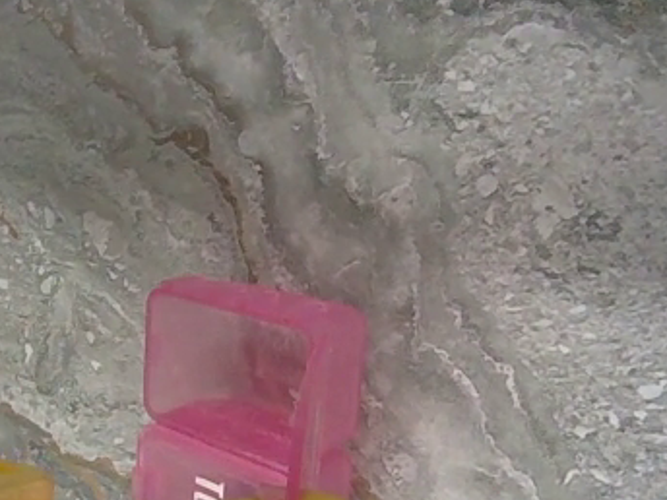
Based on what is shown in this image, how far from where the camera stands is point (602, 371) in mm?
138

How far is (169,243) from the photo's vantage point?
0.172 m

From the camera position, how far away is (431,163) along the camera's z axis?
14.8 centimetres

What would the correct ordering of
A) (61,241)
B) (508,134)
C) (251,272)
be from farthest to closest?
(61,241), (251,272), (508,134)

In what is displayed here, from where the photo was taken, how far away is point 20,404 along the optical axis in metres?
0.191

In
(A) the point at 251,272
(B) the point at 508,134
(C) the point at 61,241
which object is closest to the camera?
(B) the point at 508,134

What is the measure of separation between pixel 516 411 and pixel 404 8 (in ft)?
0.263

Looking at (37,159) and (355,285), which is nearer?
(355,285)

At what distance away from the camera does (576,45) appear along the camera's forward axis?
0.452ft

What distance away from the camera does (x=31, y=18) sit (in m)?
0.185

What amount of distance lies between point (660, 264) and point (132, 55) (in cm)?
12.0

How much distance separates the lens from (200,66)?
16.7 centimetres

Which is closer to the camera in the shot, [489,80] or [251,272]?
[489,80]

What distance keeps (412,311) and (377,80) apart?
1.82 inches

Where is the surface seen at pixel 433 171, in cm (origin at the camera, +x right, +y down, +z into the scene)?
(1.9, -1.5, 14.8)

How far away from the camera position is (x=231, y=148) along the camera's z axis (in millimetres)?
165

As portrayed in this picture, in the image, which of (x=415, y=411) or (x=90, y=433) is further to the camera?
(x=90, y=433)

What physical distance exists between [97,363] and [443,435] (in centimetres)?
8.5

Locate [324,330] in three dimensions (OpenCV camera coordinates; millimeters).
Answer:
(-2, 14, 136)

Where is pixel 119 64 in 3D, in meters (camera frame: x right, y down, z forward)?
(-0.051, -0.044, 0.176)

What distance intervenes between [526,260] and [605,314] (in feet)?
0.054

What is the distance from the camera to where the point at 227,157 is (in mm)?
165

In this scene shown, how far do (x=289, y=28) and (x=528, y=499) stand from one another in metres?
0.104
